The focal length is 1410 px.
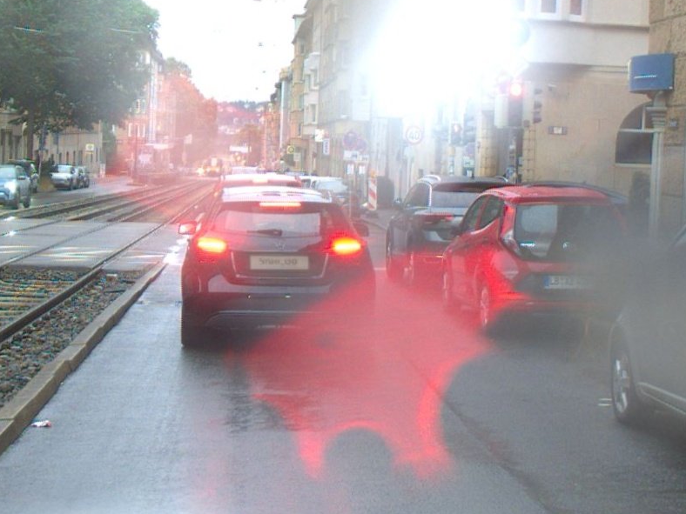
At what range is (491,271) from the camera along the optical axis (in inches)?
556

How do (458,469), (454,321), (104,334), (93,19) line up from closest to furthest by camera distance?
(458,469), (104,334), (454,321), (93,19)

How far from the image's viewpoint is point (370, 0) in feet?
252

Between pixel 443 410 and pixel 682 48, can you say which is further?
pixel 682 48

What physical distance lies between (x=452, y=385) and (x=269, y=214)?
258 cm

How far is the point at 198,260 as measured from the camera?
12337 mm

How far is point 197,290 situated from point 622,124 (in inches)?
1258

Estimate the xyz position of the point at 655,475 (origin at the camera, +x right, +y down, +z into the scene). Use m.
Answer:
(1.67, 1.11, 7.69)

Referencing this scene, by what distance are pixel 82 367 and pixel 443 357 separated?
317 centimetres

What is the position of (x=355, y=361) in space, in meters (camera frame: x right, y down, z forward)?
(0.10, 0.86, 12.19)

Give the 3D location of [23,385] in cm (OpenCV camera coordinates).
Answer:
(-224, 86, 983)

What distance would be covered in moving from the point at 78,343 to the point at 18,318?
13.8 ft

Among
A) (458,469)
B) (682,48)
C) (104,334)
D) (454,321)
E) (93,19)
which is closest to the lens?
(458,469)

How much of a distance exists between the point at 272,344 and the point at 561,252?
342 centimetres

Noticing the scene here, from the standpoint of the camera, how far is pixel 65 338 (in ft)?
41.8

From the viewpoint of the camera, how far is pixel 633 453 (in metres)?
8.27

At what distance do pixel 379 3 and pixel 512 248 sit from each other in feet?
167

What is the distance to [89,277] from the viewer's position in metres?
21.3

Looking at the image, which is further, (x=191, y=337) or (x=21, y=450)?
(x=191, y=337)

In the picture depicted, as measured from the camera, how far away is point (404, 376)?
11258 millimetres

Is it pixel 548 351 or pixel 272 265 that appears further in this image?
pixel 548 351

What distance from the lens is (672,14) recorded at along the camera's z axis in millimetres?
23332

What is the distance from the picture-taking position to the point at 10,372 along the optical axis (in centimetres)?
1090
